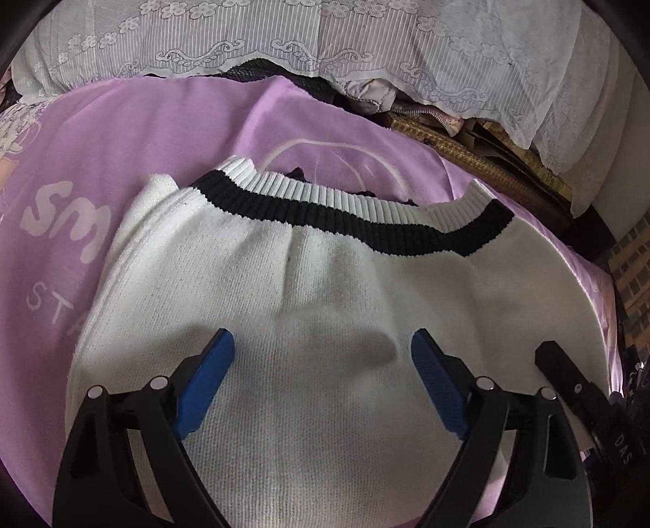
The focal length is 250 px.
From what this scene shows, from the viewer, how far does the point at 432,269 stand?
170mm

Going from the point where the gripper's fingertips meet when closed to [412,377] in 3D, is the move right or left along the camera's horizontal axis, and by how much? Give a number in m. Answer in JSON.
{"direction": "right", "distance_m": 0.048}

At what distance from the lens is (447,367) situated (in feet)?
0.27

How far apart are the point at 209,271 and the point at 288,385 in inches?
2.88

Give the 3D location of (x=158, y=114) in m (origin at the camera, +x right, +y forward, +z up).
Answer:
(-0.184, 0.197, 0.170)

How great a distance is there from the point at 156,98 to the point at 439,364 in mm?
383

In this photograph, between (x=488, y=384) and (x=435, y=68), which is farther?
(x=435, y=68)

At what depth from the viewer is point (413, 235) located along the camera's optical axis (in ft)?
0.61

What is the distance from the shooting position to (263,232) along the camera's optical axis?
0.15 metres

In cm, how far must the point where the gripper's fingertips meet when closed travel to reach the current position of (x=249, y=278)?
4.8

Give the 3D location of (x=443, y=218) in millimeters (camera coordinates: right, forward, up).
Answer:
(109, 202, 42)

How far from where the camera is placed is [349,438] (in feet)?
0.32

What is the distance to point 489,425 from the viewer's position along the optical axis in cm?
4.9

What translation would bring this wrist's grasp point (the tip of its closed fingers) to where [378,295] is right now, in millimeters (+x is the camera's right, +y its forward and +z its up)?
(34, 14, 17)

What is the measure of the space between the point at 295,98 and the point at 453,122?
1.025 ft

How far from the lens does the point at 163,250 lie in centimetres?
12.1

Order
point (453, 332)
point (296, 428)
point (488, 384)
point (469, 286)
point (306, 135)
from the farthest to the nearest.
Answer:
point (306, 135) > point (469, 286) > point (453, 332) > point (296, 428) > point (488, 384)

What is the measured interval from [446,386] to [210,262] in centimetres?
13.0

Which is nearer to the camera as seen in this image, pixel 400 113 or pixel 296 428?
pixel 296 428

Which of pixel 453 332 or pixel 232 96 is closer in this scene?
pixel 453 332

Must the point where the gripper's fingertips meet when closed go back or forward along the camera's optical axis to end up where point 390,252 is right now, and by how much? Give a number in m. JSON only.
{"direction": "forward", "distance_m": 0.042}

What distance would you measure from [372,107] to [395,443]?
0.48 meters

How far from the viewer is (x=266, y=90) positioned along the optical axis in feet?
0.85

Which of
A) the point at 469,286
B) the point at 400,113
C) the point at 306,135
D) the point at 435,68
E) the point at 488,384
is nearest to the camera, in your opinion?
the point at 488,384

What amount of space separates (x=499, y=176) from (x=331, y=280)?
526 mm

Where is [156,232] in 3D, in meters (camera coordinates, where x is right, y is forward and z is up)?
(-0.095, 0.119, 0.019)

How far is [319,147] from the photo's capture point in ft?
0.76
